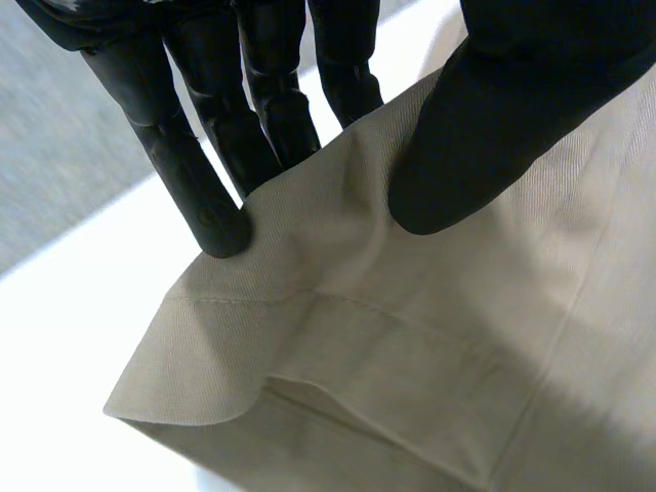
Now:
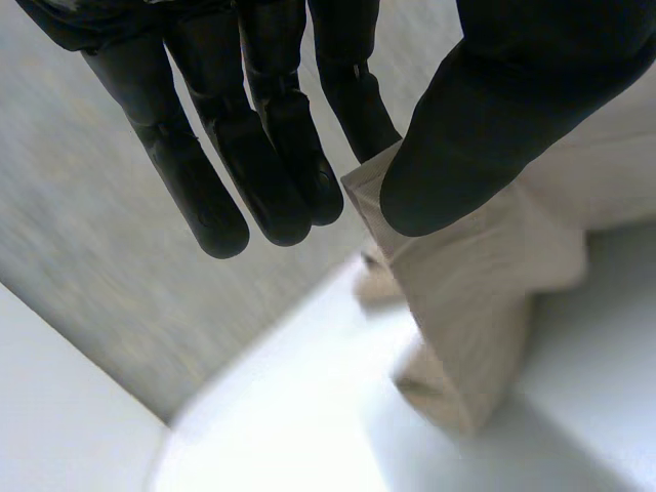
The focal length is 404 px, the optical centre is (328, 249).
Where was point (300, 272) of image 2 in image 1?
[120, 161]
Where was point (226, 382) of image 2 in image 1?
[9, 283]
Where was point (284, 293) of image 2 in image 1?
[97, 184]
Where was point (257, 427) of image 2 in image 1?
[31, 330]
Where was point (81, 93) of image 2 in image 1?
out of view
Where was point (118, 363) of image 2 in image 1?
out of view
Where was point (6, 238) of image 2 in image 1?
out of view
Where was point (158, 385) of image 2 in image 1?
out of view
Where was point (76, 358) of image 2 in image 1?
out of view
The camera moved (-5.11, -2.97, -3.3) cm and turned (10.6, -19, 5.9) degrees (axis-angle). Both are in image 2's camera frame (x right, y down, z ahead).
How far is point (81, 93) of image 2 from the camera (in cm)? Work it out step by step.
Same point in image 1: out of view, so can't triangulate
Estimated depth: about 57.3 cm
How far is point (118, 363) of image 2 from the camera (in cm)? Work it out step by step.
Same point in image 1: out of view, so can't triangulate
Estimated depth: about 64.6 cm
